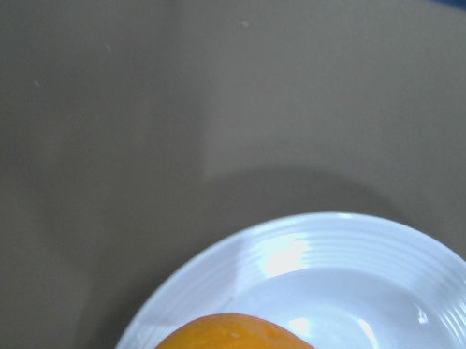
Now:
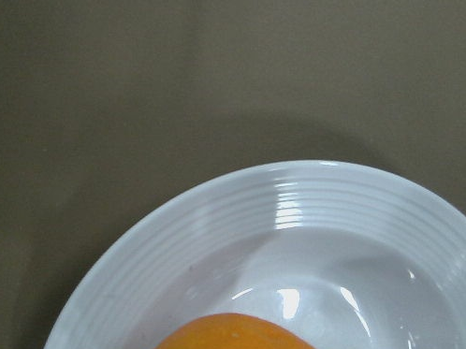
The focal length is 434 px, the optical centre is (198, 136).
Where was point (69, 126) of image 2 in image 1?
[130, 175]
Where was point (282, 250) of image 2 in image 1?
[307, 285]
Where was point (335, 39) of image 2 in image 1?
[356, 104]
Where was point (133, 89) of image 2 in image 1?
[184, 144]
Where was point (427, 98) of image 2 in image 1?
[436, 155]
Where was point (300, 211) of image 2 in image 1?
[324, 254]
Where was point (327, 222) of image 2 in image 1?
[346, 263]
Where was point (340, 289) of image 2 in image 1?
[357, 320]
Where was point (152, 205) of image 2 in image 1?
[197, 242]
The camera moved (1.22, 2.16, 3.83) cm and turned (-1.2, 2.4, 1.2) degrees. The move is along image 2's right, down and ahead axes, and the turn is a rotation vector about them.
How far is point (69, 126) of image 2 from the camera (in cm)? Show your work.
Same point in image 1: (130, 175)
Lens distortion: small
Corrected for the turn = (130, 175) rotated by (1.2, -2.4, -1.2) degrees = (112, 168)
Disparity in x = 112 - 69 = 43 px
Pixels from centre = 112 - 198 = -86 px
Depth = (focal length * move right - pixels from centre * move ahead) / disparity = (434 * 1.22 - (-86) * 3.83) / 43 = (529.48 - (-329.38)) / 43 = 858.86 / 43 = 20.0 cm
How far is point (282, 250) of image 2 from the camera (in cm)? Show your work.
Same point in image 1: (307, 285)
Lens distortion: small
Corrected for the turn = (307, 285) rotated by (1.2, -2.4, -1.2) degrees = (290, 271)
Disparity in y = 271 - 250 = 21 px
Pixels from centre = 271 - 136 = 135 px
Depth = (focal length * move down - pixels from centre * move ahead) / disparity = (434 * 2.16 - 135 * 3.83) / 21 = (937.44 - 517.05) / 21 = 420.39 / 21 = 20.0 cm
